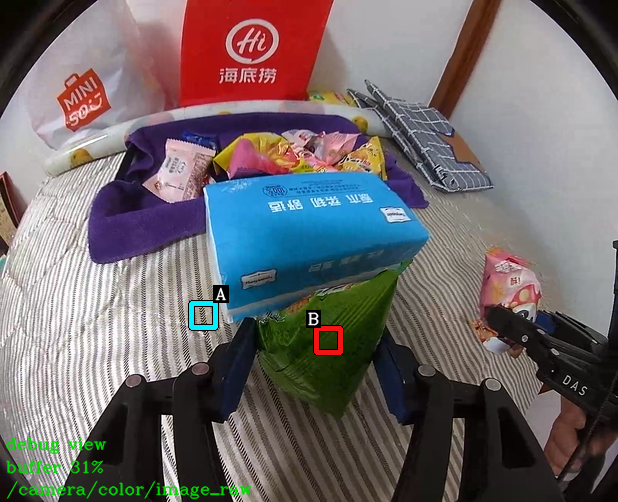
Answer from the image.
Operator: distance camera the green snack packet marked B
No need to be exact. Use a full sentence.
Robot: Relative to the camera, the green snack packet marked B sits at a depth of 9 cm.
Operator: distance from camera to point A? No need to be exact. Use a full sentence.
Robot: Along the camera's viewing axis, point A is 15 cm out.
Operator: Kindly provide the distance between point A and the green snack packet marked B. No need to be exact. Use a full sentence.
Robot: Point A and the green snack packet marked B are 11 cm apart.
